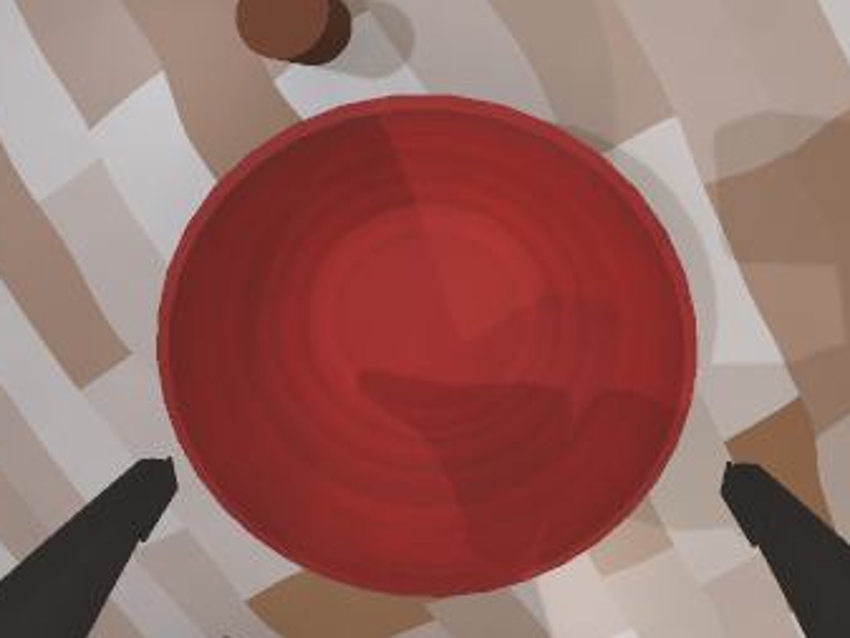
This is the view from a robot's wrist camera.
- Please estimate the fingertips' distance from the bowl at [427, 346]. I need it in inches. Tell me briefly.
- That's about 2.8 inches.
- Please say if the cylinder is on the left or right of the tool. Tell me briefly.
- From what I can see, left.
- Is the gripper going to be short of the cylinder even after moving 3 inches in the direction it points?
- no
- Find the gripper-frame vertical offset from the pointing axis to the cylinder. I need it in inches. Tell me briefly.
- That's 3.3 inches up, gripper frame.
